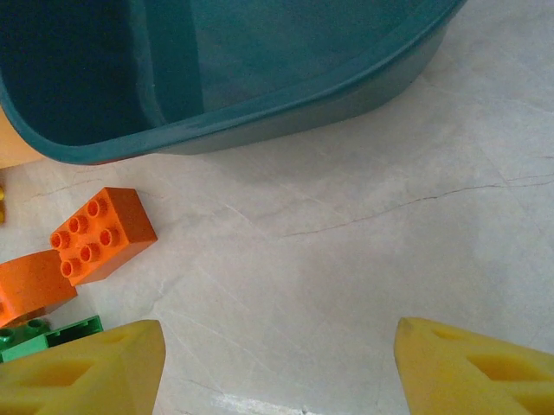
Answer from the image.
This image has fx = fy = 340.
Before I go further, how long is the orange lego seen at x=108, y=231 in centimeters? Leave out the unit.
5.0
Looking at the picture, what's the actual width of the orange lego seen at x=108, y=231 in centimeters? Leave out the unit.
3.4
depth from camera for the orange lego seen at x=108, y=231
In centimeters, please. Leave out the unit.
15.8
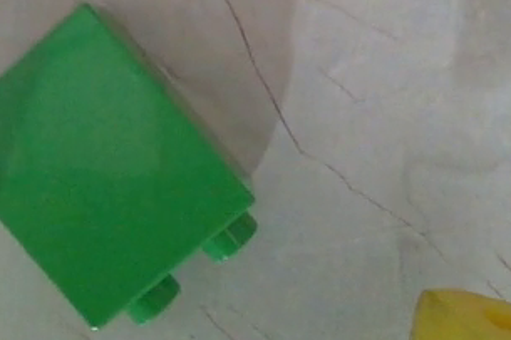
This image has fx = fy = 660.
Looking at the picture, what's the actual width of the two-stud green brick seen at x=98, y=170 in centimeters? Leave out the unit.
3.8
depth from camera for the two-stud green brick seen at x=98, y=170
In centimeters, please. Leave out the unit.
9.6
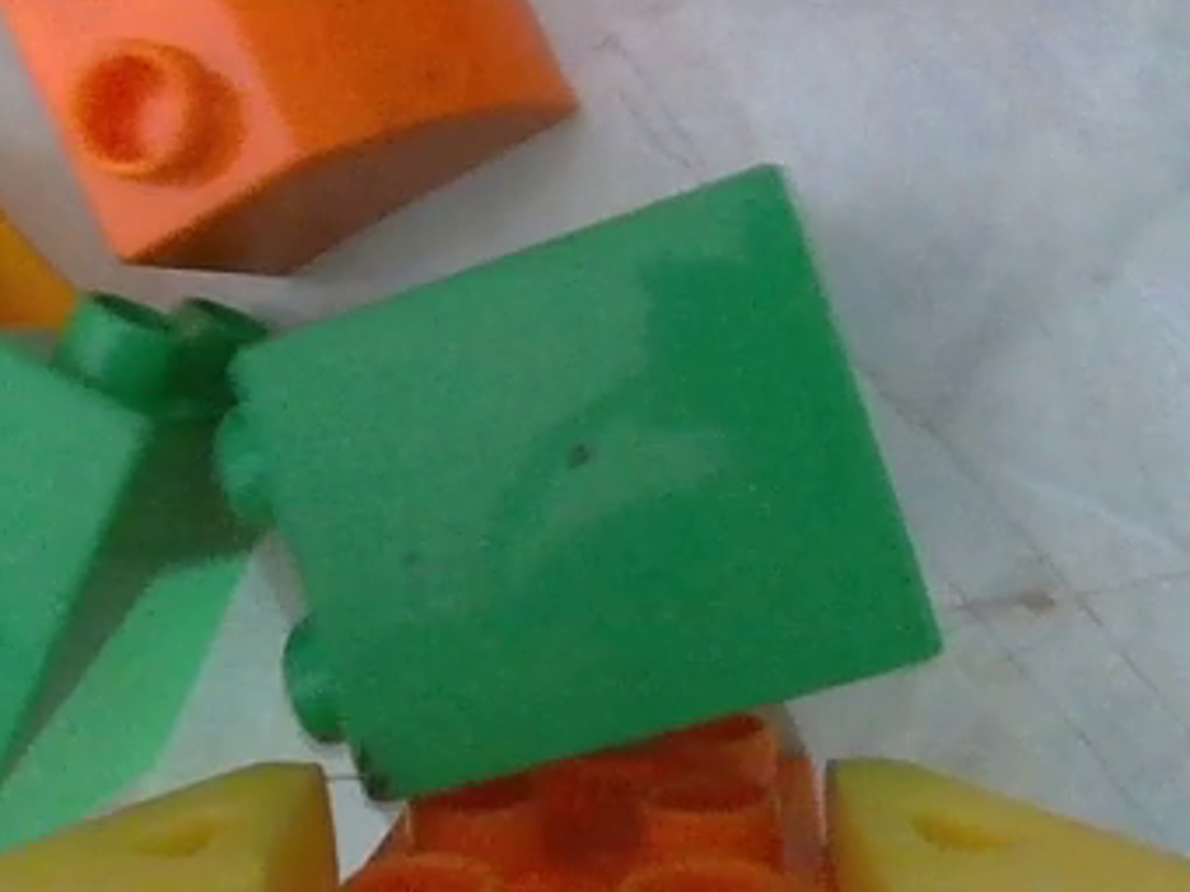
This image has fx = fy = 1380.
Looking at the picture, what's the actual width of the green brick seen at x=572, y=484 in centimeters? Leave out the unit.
3.8
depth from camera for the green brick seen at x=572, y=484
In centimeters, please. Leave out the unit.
8.6
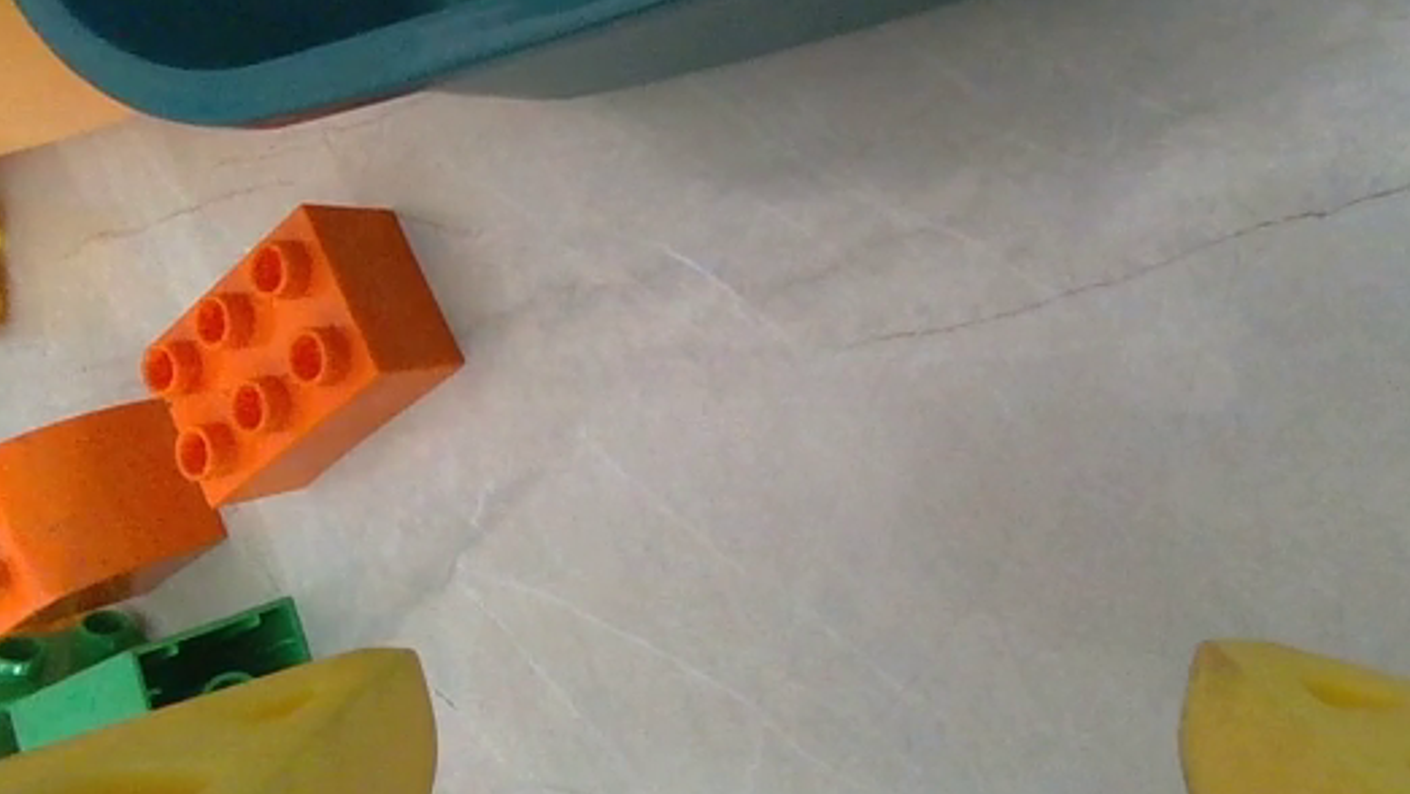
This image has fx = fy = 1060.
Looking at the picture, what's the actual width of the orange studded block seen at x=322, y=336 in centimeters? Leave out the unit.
3.5
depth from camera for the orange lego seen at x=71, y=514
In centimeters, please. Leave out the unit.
19.3
